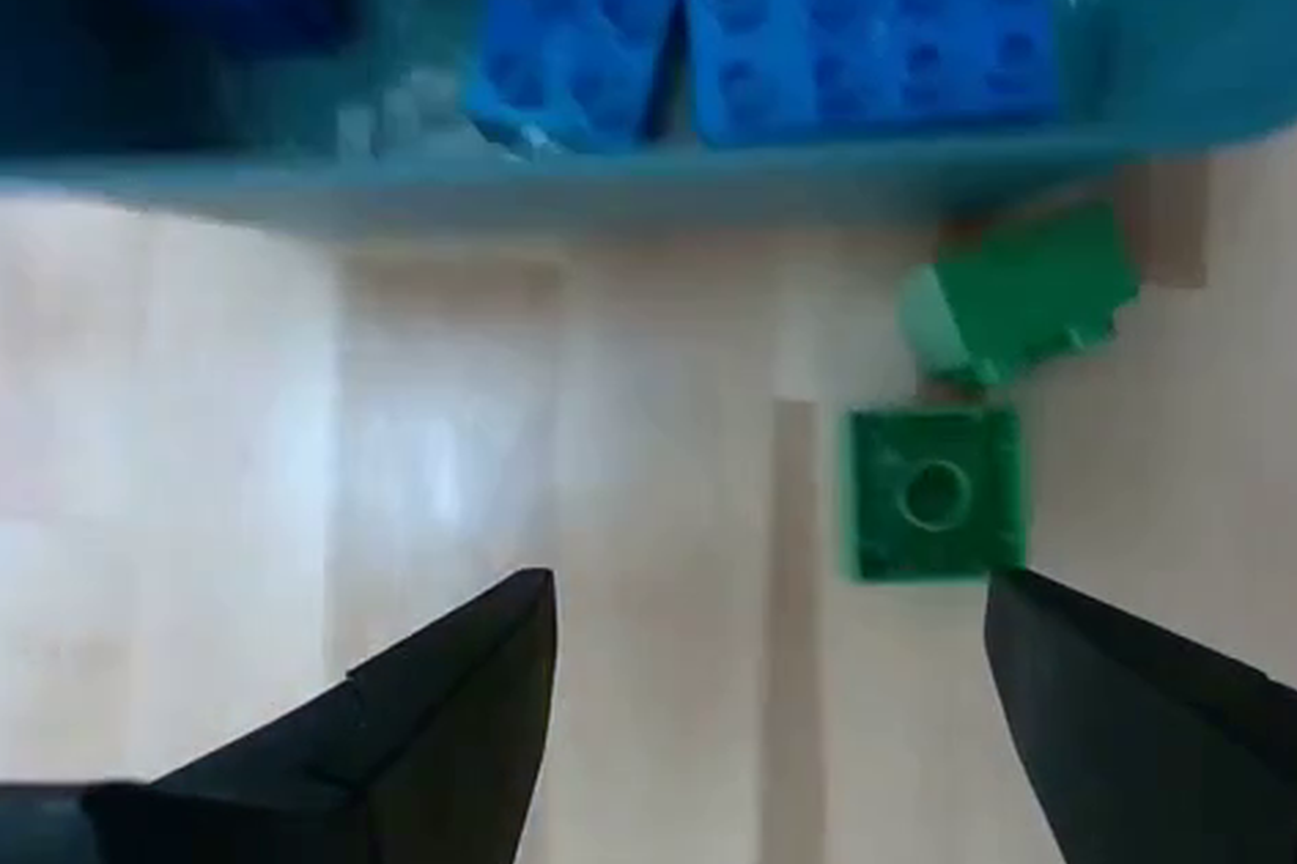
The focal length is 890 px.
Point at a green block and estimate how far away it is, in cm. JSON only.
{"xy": [933, 459], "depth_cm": 16.3}
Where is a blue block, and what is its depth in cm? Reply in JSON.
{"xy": [848, 42], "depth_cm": 16.1}
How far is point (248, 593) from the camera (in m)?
0.184
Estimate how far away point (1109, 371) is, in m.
0.184
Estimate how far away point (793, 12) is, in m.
0.159
